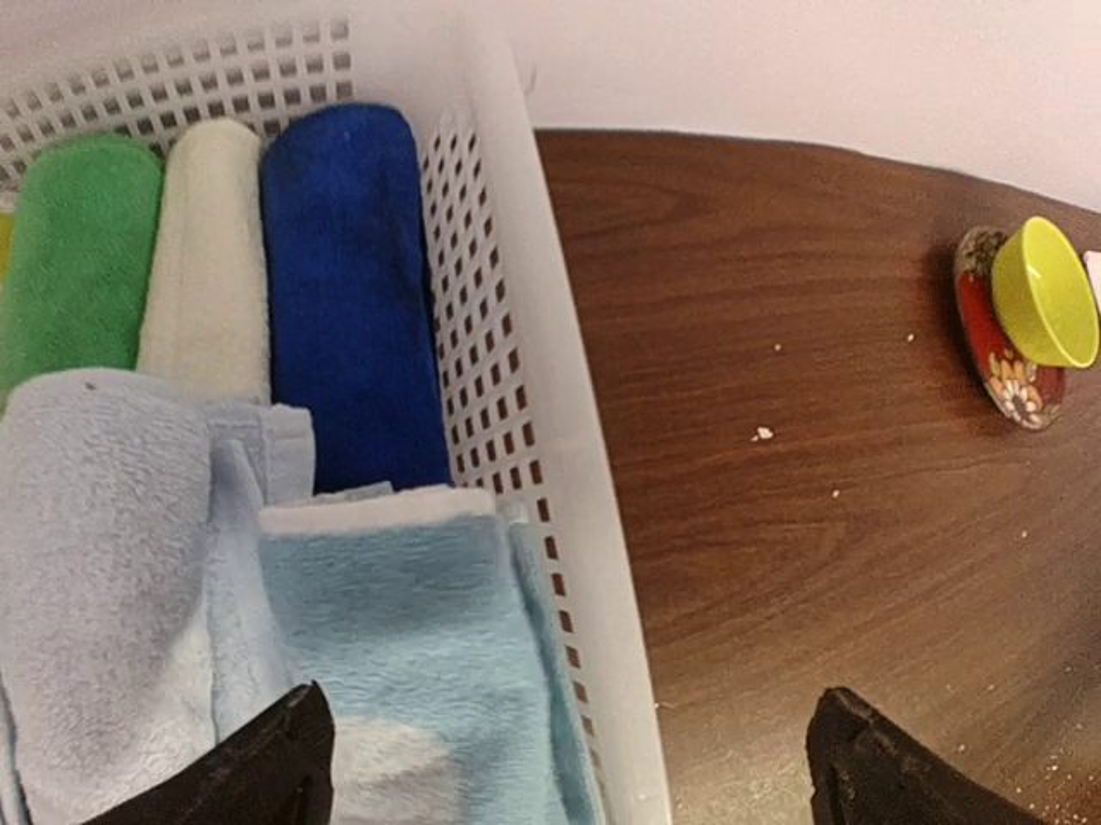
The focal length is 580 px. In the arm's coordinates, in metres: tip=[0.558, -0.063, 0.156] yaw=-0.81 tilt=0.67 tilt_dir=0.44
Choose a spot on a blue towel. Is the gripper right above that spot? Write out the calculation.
Blue towel: pixel (391, 588)
Going straight down, the gripper lands at: (536, 687)
Gap right in the image: about -0.032 m
Gap up in the image: about 0.024 m
Image right, in the arm's axes = (cos(yaw), sin(yaw)) = (cos(-0.81), sin(-0.81)) = (0.689, -0.724)
Image up, in the arm's axes = (-sin(yaw), cos(yaw)) = (0.724, 0.689)
Move = gap right * image right + gap up * image up = -0.032 * (0.689, -0.724) + 0.024 * (0.724, 0.689) = (-0.005, 0.040) m
Goal = tip + move = (0.558, -0.063) + (-0.005, 0.040) = (0.553, -0.023) m
Distance to move = sqrt((-0.005)^2 + 0.040^2) = 0.040 m
Lined up (within 0.02 m)? 0.040 >= 0.02, so no
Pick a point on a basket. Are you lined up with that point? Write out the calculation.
Basket: pixel (169, 67)
Going straight down, the gripper lands at: (536, 687)
Gap right in the image: about -0.138 m
Gap up in the image: about 0.189 m
Image right, in the arm's axes = (cos(yaw), sin(yaw)) = (cos(-0.81), sin(-0.81)) = (0.689, -0.724)
Image up, in the arm's axes = (-sin(yaw), cos(yaw)) = (0.724, 0.689)
Move = gap right * image right + gap up * image up = -0.138 * (0.689, -0.724) + 0.189 * (0.724, 0.689) = (0.042, 0.230) m
Goal = tip + move = (0.558, -0.063) + (0.042, 0.230) = (0.600, 0.167) m
Distance to move = sqrt(0.042^2 + 0.230^2) = 0.234 m
Lined up (within 0.02 m)? 0.234 >= 0.02, so no
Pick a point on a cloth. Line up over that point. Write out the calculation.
Cloth: pixel (90, 196)
Going straight down, the gripper lands at: (536, 687)
Gap right in the image: about -0.156 m
Gap up in the image: about 0.139 m
Image right, in the arm's axes = (cos(yaw), sin(yaw)) = (cos(-0.81), sin(-0.81)) = (0.689, -0.724)
Image up, in the arm's axes = (-sin(yaw), cos(yaw)) = (0.724, 0.689)
Move = gap right * image right + gap up * image up = -0.156 * (0.689, -0.724) + 0.139 * (0.724, 0.689) = (-0.007, 0.209) m
Goal = tip + move = (0.558, -0.063) + (-0.007, 0.209) = (0.551, 0.146) m
Distance to move = sqrt((-0.007)^2 + 0.209^2) = 0.209 m
Already lined up (within 0.02 m)? 0.209 >= 0.02, so no
